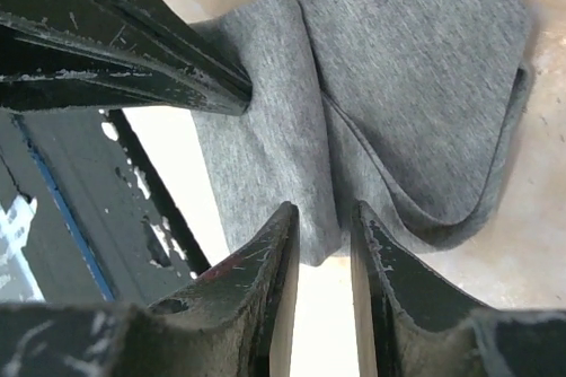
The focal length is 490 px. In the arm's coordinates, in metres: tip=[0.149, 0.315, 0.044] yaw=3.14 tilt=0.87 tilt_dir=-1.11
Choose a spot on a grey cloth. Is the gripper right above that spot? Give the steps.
Grey cloth: pixel (379, 46)
Spot straight below the gripper: (355, 197)
Error right in the image ≈ 0.007 m
Error up in the image ≈ 0.050 m
Image right, in the arm's axes = (cos(yaw), sin(yaw)) = (cos(3.14), sin(3.14)) = (-1.000, 0.002)
Image up, in the arm's axes = (-sin(yaw), cos(yaw)) = (-0.002, -1.000)
Move = error right × image right + error up × image up = 0.007 × (-1.000, 0.002) + 0.050 × (-0.002, -1.000) = (-0.007, -0.050) m
Target = tip + move = (0.149, 0.315) + (-0.007, -0.050) = (0.142, 0.265) m
Distance to move = √((-0.007)² + (-0.050)²) = 0.050 m
Lined up (within 0.02 m)? 0.050 ≥ 0.02, so no
